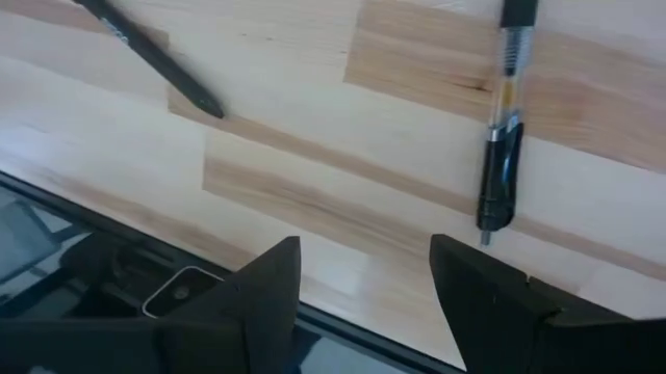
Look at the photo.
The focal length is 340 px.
**Question:** left or right of the jaws: the pen at (495, 211)
**Answer:** right

**Question:** what's the forward distance to the pen at (495, 211) from the fingertips along the approach axis
(Unit: cm) Roughly is fine. Just the number.
**Answer:** 5

